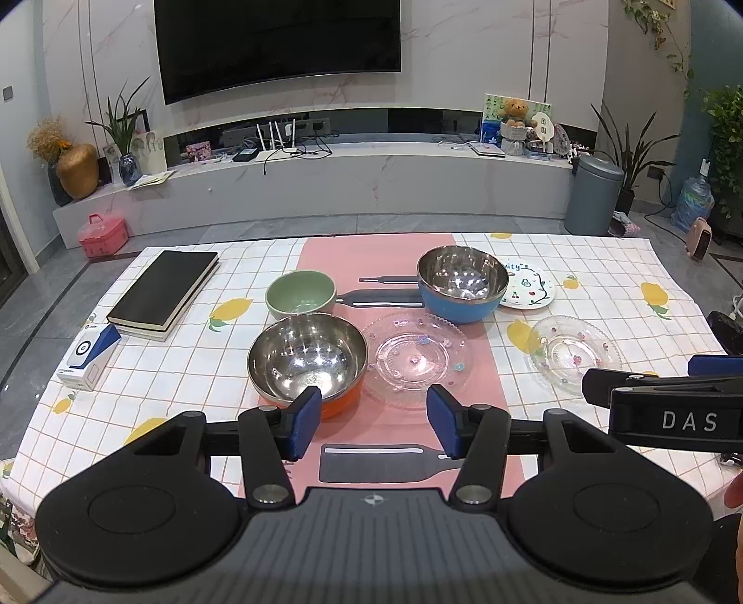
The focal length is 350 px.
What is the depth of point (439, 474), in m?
0.315
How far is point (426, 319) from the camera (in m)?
0.483
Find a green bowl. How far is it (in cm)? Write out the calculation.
Pixel: (301, 295)
Edge pixels: (265, 298), (335, 288)
Size in the image = √((335 − 265)² + (298 − 288)²) = 71 px
Actual size ≈ 9.8 cm
Depth = focal length × actual size / size in the image = 350 × 9.8 / 71 = 48.3 cm
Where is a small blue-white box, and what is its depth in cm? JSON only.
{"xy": [88, 355], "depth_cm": 39.3}
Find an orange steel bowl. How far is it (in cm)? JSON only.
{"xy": [306, 360], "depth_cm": 38.6}
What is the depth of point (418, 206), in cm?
161.0
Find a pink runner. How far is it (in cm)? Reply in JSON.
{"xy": [381, 260], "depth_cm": 60.4}
